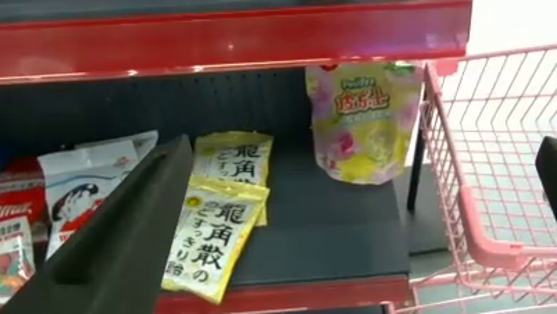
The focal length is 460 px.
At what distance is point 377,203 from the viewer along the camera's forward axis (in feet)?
2.29

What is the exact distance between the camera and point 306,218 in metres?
0.69

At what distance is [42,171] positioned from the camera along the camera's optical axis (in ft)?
2.62

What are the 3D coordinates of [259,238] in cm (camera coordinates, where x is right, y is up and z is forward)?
(-2.6, -12.1, 68.1)

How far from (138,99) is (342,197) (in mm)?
368

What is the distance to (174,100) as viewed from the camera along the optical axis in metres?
0.77

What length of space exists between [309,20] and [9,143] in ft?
2.41

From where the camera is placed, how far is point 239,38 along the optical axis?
0.32 metres

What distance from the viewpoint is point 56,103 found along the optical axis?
2.583ft

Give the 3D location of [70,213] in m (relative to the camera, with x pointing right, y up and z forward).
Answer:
(-0.299, -0.083, 0.698)

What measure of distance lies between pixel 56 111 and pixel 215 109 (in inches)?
10.33

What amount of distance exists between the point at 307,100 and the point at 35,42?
0.48m

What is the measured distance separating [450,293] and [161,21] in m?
1.01

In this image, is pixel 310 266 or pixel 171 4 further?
pixel 310 266

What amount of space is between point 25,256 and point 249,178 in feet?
1.08

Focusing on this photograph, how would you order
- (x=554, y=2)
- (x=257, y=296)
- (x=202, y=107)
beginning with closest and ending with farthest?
(x=257, y=296)
(x=202, y=107)
(x=554, y=2)

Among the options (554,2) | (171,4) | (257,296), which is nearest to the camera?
(171,4)

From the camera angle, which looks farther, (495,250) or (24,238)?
(24,238)

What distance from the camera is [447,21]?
0.31 meters

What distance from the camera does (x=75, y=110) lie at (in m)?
0.80

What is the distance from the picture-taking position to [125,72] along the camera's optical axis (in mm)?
335

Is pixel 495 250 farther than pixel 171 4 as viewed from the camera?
Yes

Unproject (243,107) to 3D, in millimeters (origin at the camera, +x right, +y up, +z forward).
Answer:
(-55, 82, 779)
